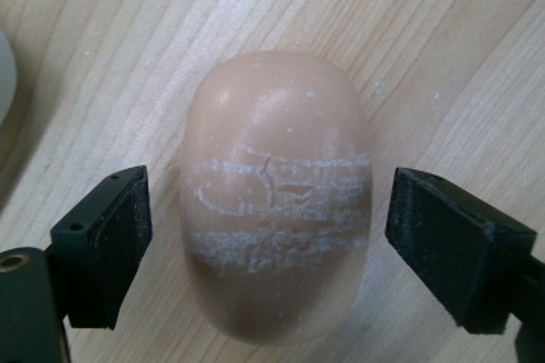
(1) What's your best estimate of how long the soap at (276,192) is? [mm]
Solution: 77
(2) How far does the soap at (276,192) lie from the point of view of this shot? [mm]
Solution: 77
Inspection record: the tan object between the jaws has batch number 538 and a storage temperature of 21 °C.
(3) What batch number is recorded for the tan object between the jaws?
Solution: The recorded batch number is 538.
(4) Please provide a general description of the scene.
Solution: A smooth tan object with whitish scuffs and surface cracks, resembling a bar of soap, lies on a light wood-grain surface. Two black gripper jaws are positioned on either side of it. A small part of a pale object is visible at the left edge of the view.
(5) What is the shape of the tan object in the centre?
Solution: An elongated, rounded oval.
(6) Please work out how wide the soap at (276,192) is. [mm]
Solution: 48
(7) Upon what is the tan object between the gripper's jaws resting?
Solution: On a wood-grain surface.
